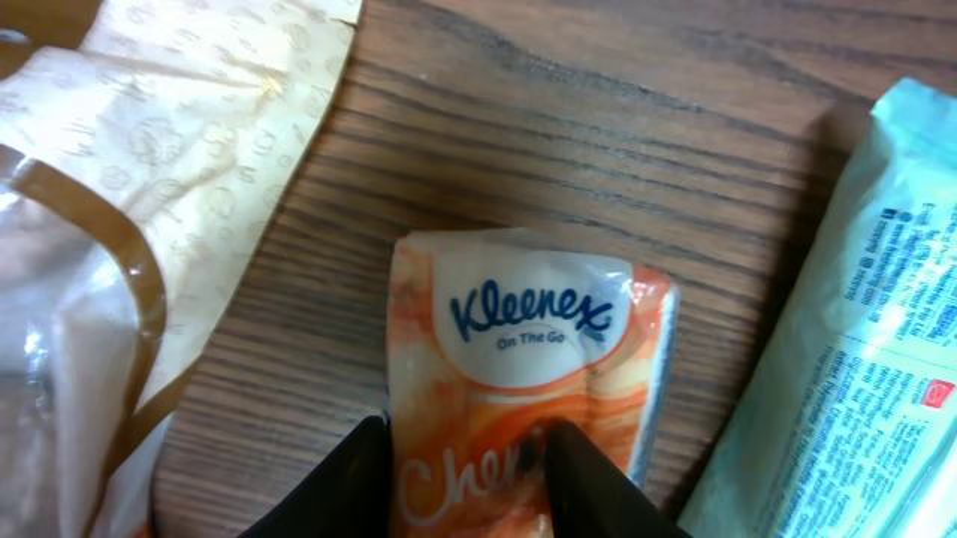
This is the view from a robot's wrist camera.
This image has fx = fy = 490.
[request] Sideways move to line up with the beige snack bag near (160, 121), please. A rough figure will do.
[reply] I'd say 0.05 meters to the left.
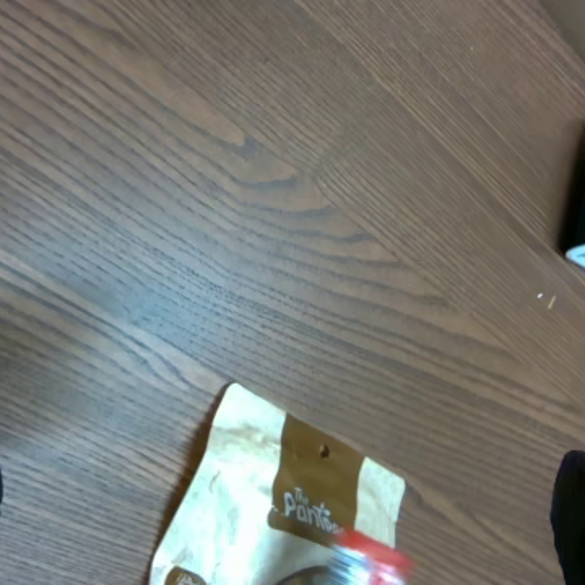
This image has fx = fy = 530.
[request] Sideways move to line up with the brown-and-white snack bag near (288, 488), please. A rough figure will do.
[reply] I'd say 0.01 meters to the right.
